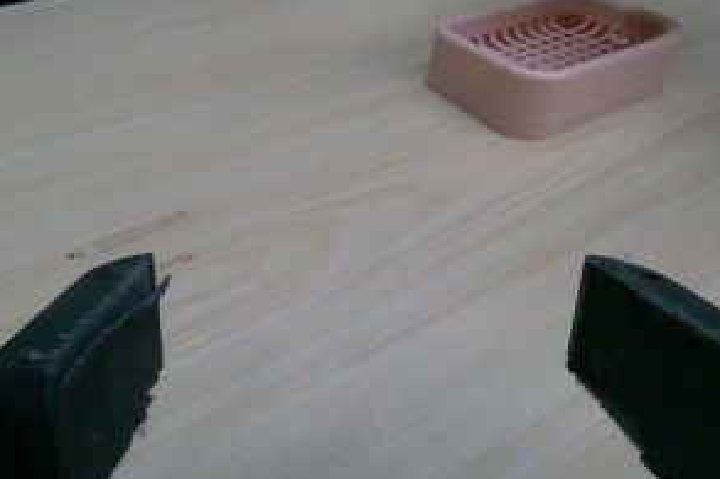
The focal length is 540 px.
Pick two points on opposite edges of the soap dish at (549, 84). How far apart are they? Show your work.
True size ≈ 12.9 cm
Edge pixels: (441, 93), (678, 31)
Size in the image = √((678 − 441)² + (93 − 31)²) = 245 px
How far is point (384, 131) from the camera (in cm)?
27.7
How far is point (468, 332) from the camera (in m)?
0.187
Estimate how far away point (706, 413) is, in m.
0.069
